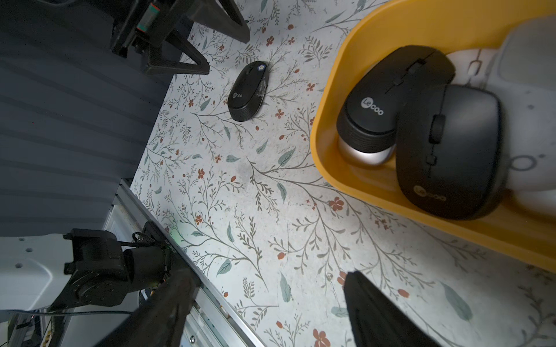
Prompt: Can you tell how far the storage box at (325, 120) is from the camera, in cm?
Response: 19.2 centimeters

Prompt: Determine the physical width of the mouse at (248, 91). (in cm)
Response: 5.6 centimeters

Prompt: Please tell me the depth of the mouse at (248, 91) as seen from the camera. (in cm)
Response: 30.2 centimeters

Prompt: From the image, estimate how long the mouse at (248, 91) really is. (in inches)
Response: 3.9 inches

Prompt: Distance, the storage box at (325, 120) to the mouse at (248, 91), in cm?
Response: 15.6 centimeters

